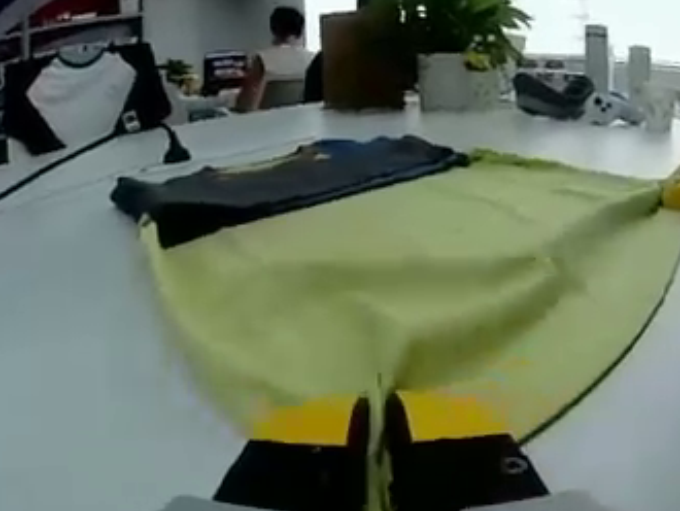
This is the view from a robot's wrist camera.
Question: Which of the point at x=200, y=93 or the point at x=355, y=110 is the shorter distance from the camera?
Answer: Should be the point at x=355, y=110.

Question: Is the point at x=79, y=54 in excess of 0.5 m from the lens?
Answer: Yes

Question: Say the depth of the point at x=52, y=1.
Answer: Depth: 3.557 m.

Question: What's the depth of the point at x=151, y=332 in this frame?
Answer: Around 0.174 m.

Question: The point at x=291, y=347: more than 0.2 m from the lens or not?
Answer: No

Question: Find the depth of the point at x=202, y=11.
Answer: Estimated at 4.603 m.

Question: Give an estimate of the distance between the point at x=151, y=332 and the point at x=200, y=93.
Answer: Looks like 3.506 m.

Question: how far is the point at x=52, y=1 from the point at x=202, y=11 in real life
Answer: Around 1.980 m.

